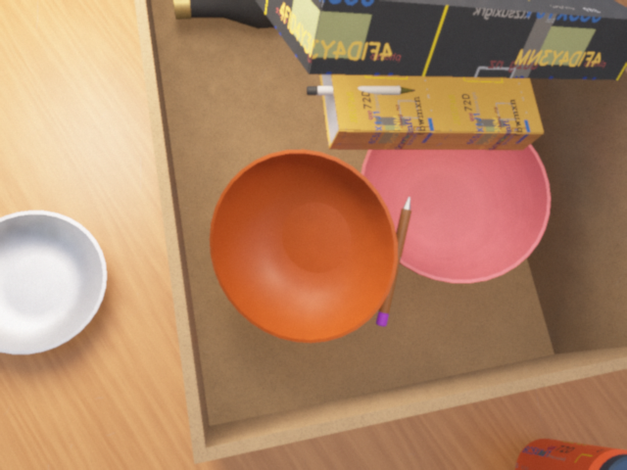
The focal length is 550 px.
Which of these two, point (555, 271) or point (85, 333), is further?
point (555, 271)

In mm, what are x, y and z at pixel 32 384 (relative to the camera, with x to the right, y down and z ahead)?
(-268, 143, 529)

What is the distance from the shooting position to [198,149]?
617 mm

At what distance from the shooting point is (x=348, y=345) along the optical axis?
586 millimetres

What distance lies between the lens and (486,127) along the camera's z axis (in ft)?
1.635

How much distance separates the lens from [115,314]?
1.831 ft

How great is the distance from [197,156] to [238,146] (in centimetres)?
4.7

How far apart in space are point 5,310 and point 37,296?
31 millimetres

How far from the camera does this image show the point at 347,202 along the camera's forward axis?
524mm

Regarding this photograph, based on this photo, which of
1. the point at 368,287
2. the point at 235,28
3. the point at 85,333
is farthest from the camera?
the point at 235,28

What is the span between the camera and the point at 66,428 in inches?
20.60

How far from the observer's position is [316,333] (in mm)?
510

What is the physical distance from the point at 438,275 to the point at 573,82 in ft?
0.744

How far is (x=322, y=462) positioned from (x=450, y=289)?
9.08 inches

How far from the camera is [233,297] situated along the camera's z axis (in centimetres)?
52.1

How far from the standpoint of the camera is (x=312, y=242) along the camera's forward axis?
1.784 ft

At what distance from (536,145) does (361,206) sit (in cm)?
22.8

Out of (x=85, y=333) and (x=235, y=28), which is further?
(x=235, y=28)

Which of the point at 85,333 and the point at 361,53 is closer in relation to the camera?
the point at 361,53

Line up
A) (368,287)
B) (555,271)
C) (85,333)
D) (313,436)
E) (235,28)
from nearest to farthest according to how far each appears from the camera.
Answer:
1. (313,436)
2. (368,287)
3. (85,333)
4. (555,271)
5. (235,28)

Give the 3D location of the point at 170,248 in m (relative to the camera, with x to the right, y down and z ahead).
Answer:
(-0.094, 0.009, 0.365)

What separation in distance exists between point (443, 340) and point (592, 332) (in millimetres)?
147

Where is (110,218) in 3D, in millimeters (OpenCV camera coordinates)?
(-214, -17, 583)
